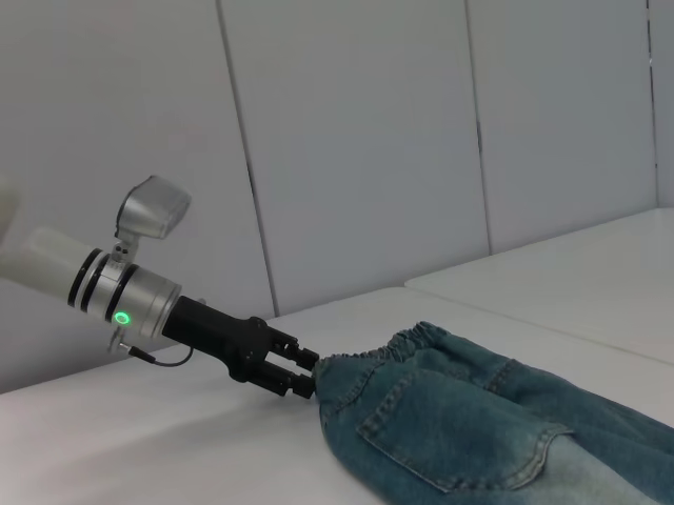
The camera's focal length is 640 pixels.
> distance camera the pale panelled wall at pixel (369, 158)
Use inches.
I'd say 35.9 in.
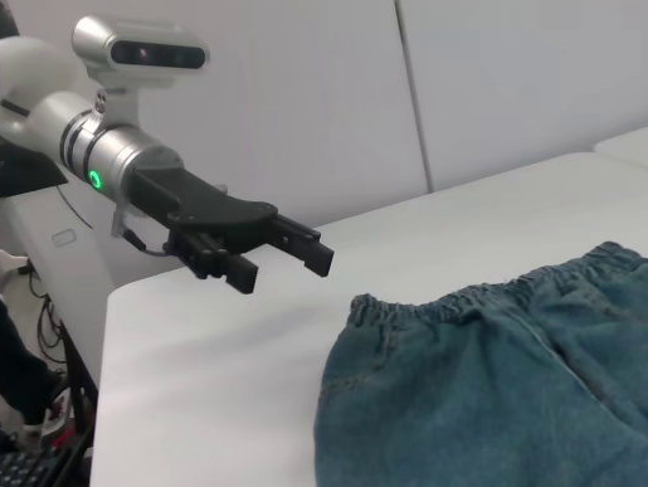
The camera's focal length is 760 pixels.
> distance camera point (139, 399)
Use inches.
I'd say 23.4 in.
